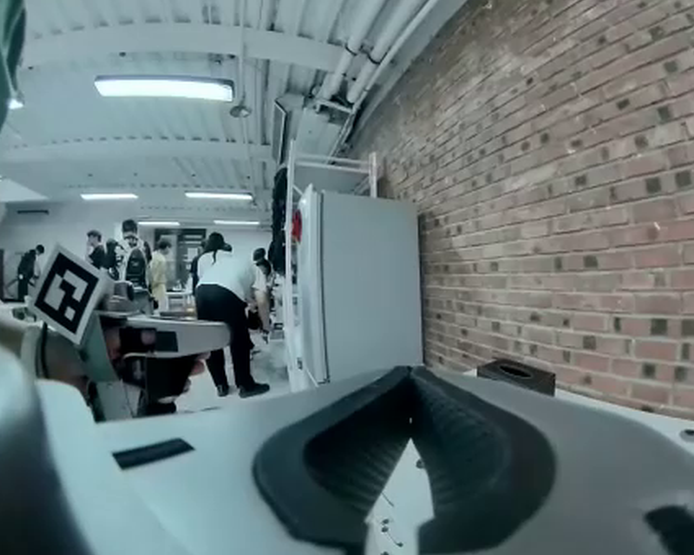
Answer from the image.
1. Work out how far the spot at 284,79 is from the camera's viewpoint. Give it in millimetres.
2009 mm
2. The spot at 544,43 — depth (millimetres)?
438 mm
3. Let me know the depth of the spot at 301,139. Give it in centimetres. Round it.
255 cm
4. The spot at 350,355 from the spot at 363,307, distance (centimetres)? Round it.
22 cm
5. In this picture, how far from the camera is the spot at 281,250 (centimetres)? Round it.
157 cm
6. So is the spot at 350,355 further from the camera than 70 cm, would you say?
Yes
